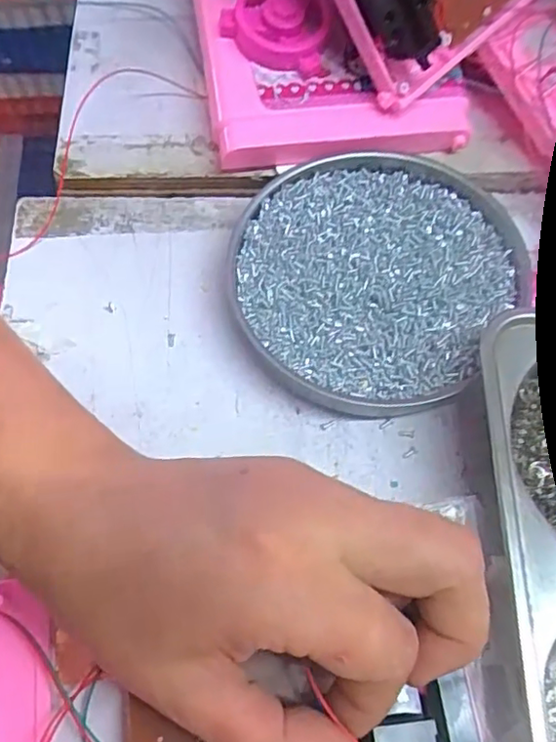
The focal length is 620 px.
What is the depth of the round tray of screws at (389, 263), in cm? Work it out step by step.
Endpoints: (225, 285), (532, 285)
Actual size ≈ 14.8 cm
Size in pixels = 532 - 225 = 307 px
Distance from the camera = focal length × actual size / size in pixels = 620 × 14.8 / 307 = 29.9 cm
